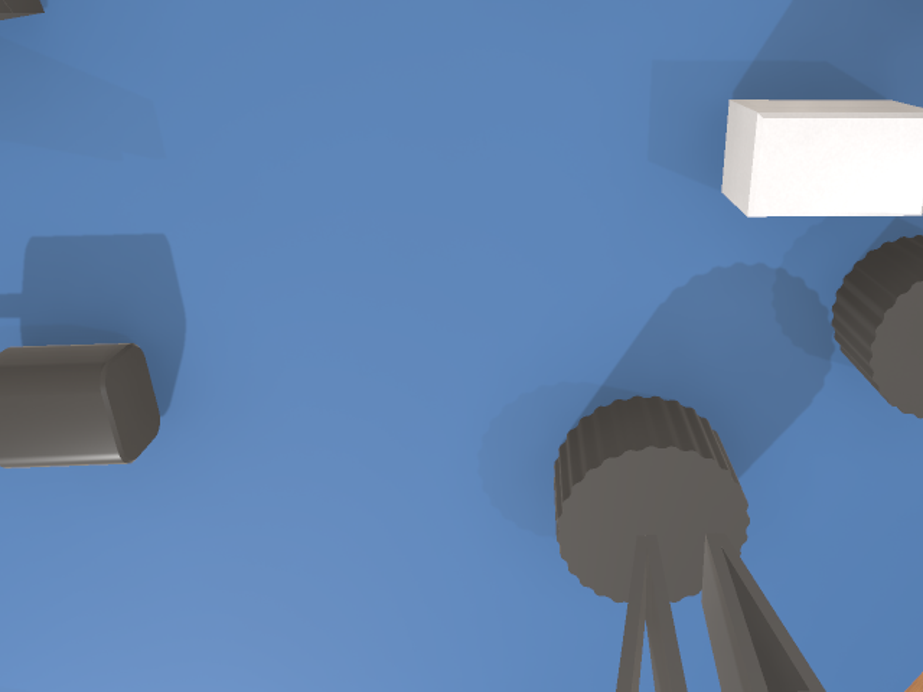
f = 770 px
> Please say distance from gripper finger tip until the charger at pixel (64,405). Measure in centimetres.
19.0 centimetres
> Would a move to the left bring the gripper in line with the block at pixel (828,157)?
no
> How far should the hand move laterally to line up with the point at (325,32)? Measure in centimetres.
left by 7.8 centimetres
